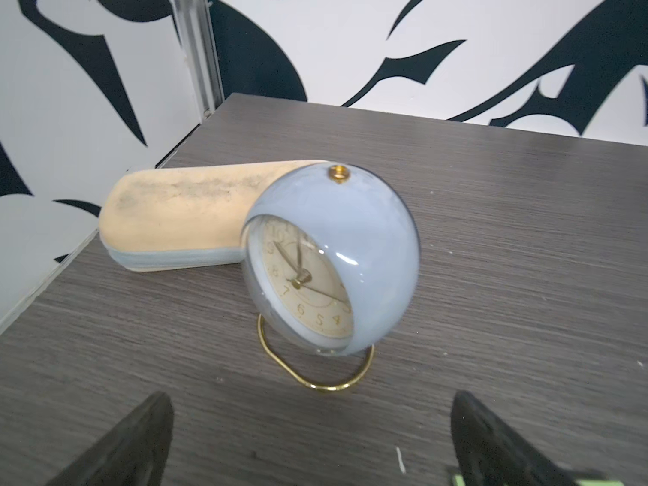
the blue clock seen at (331, 262) offset left or right of the gripper: 0.01 metres to the right.
up/down move to align with the tan case seen at (188, 217) (tool frame): 0.02 metres up.
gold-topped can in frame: NO.
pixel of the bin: No bin visible.
